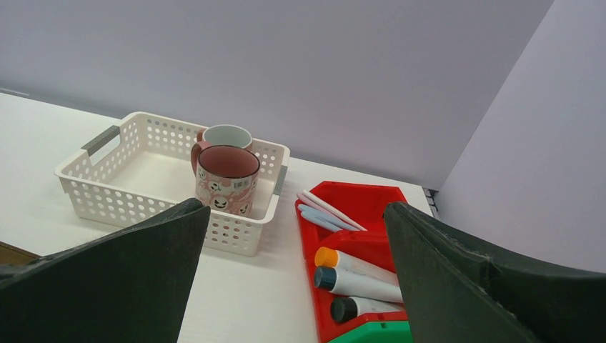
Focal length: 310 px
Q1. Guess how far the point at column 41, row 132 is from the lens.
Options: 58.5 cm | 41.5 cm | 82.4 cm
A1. 58.5 cm

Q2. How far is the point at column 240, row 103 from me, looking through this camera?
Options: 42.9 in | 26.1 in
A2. 26.1 in

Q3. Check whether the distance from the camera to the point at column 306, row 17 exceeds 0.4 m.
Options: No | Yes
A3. Yes

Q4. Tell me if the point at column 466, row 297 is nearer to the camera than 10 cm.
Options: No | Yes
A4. Yes

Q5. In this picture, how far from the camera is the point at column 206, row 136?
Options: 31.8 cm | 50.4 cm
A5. 50.4 cm

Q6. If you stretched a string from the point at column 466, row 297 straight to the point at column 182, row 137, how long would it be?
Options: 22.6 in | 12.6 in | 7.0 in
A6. 22.6 in

